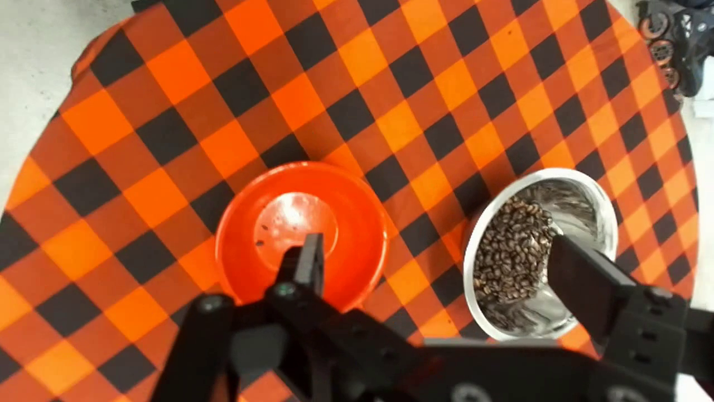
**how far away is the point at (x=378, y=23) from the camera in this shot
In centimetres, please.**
40.8 centimetres

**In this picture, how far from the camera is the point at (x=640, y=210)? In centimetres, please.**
56.4 centimetres

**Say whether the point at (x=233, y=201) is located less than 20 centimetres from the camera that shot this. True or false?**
False

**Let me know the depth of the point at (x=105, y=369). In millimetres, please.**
389 millimetres

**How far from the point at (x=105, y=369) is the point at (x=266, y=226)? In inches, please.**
7.9 inches

